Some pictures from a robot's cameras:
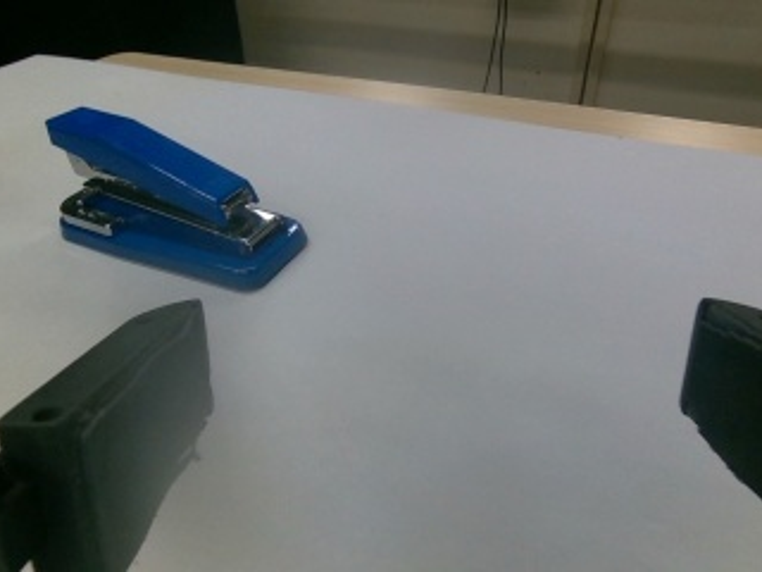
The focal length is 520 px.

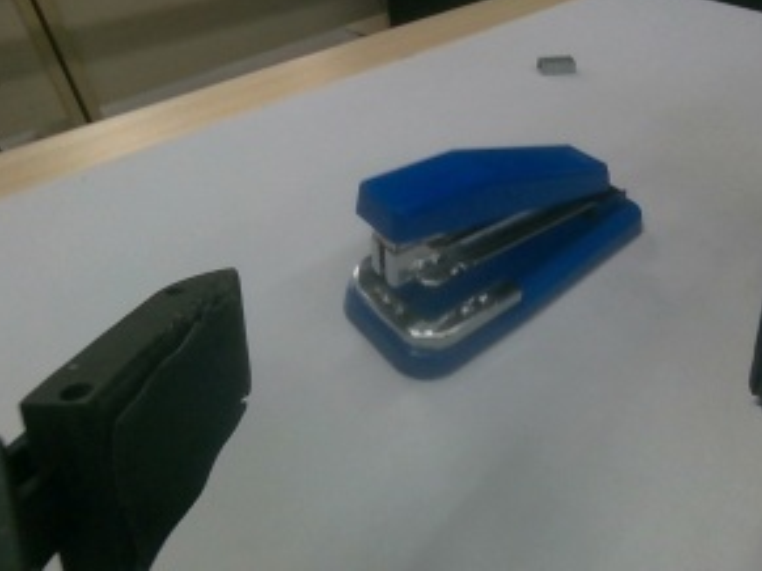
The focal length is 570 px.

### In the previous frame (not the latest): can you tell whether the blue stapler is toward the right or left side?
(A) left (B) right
A

